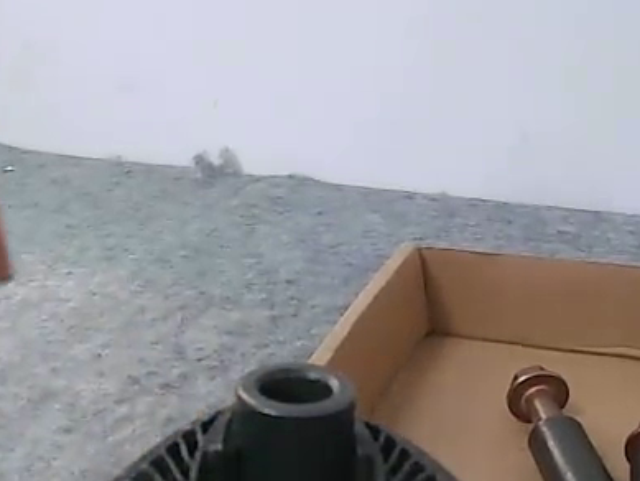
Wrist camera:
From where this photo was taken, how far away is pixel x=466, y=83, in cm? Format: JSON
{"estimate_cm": 42.7}
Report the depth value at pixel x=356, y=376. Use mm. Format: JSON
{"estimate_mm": 244}
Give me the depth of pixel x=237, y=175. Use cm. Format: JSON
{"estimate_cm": 52.0}
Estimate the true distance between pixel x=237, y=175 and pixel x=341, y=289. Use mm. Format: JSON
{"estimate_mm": 191}
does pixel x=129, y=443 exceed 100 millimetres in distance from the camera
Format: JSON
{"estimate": true}
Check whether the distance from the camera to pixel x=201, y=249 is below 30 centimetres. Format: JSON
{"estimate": false}
